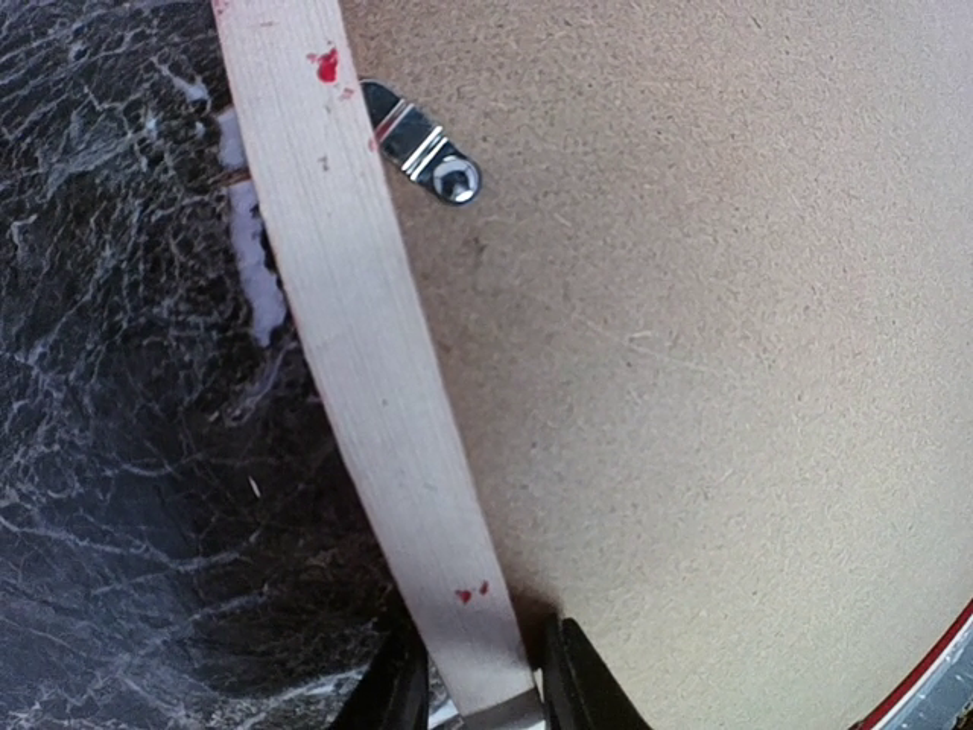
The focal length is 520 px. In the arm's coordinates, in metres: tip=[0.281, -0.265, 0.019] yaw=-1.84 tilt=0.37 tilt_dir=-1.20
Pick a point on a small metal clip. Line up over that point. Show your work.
Small metal clip: pixel (411, 137)
Where the gripper would land: (485, 643)
Gap right in the image ≈ -0.010 m
Gap up in the image ≈ 0.090 m
Image right, in the arm's axes = (cos(yaw), sin(yaw)) = (cos(-1.84), sin(-1.84)) = (-0.266, -0.964)
Image up, in the arm's axes = (-sin(yaw), cos(yaw)) = (0.964, -0.266)
Move = gap right × image right + gap up × image up = -0.010 × (-0.266, -0.964) + 0.090 × (0.964, -0.266) = (0.089, -0.014) m
Target = tip + move = (0.281, -0.265) + (0.089, -0.014) = (0.370, -0.279) m
Length of the move = √(0.089² + (-0.014)²) = 0.090 m
Lined up before the move (within 0.02 m)? 0.090 ≥ 0.02, so no
